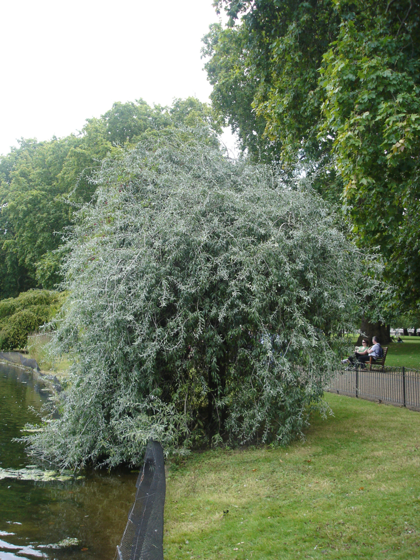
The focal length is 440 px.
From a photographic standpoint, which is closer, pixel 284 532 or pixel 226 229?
pixel 284 532

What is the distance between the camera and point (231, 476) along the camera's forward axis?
6430mm

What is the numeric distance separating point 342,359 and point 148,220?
184 inches

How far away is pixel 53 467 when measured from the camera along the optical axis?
25.9 ft

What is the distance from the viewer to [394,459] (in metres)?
6.71

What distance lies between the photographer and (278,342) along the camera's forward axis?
24.4 feet

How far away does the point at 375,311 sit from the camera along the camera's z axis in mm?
15594

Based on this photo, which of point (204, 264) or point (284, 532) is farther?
point (204, 264)

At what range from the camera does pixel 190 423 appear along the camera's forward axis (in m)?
8.02

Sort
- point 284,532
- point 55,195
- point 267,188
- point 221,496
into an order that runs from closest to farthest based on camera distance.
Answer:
point 284,532, point 221,496, point 267,188, point 55,195

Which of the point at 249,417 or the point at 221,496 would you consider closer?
the point at 221,496

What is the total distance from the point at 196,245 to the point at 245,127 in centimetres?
1509

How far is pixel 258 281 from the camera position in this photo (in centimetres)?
714

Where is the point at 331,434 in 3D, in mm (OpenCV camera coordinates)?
(2351, 2989, 8469)

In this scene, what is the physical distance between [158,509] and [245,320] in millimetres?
3590

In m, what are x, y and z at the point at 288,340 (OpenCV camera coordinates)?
(1.33, 1.02, 7.45)

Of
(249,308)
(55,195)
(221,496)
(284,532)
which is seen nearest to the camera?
(284,532)

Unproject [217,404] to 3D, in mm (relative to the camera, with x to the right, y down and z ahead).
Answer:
(132, 2146, 7582)

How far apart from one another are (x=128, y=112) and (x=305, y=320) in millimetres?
26439

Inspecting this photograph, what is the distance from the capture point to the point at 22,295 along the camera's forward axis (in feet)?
97.2

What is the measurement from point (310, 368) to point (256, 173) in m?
3.97

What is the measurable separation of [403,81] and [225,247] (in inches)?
159

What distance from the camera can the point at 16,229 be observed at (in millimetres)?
34094
